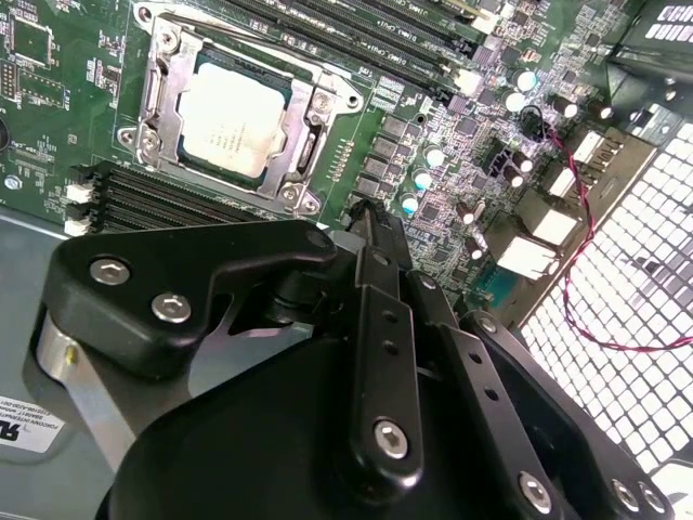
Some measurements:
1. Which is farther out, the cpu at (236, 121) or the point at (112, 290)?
The cpu at (236, 121).
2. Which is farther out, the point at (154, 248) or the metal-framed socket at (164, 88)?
The metal-framed socket at (164, 88).
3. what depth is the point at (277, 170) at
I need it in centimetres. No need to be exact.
21 centimetres.
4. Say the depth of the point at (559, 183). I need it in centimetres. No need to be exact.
20 centimetres.
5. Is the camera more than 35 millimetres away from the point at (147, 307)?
Yes.
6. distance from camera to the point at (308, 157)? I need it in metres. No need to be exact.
0.21 metres.
